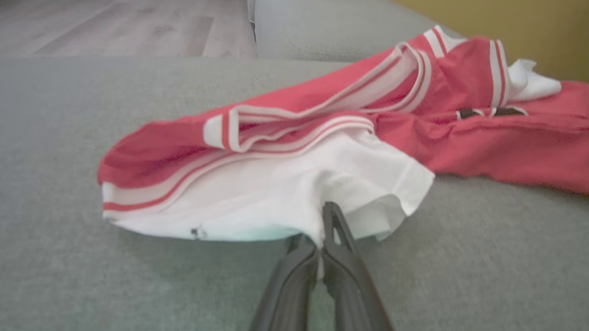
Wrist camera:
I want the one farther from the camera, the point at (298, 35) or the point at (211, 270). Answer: point at (298, 35)
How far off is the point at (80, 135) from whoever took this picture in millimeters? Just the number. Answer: 193
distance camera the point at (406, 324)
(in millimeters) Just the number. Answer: 109
